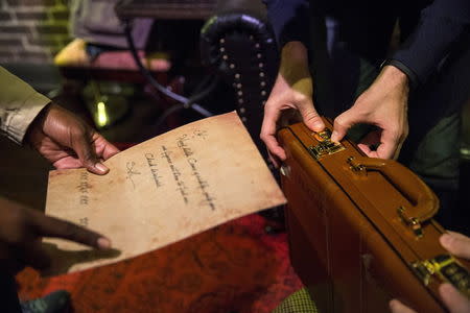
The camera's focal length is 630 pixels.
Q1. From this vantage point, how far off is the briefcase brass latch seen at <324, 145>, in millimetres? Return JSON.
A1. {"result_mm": 831}

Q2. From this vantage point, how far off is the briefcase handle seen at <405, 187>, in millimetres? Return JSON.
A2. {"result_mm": 727}

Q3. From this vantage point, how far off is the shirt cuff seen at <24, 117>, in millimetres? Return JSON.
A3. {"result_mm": 889}

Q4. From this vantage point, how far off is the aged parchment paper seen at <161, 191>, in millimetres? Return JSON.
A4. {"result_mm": 778}

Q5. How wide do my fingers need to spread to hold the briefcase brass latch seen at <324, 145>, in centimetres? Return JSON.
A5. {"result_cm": 3.1}

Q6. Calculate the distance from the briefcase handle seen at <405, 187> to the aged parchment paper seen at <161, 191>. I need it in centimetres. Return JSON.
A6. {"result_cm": 29.1}

